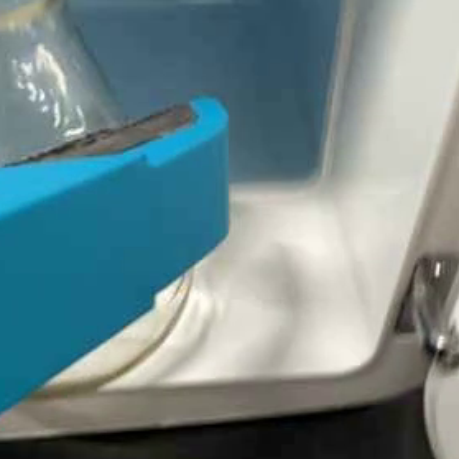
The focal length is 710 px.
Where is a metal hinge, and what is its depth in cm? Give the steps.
Pixel: (425, 316)
Edges: (426, 256), (435, 359)
Size in pixels = √((435 - 426)² + (359 - 256)²) = 103 px
True size ≈ 2.6 cm
Distance from the camera = focal length · true size / size in pixels = 710 · 2.6 / 103 = 17.9 cm
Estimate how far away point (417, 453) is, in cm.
22.7
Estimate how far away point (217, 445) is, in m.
0.23
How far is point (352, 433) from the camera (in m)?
0.23
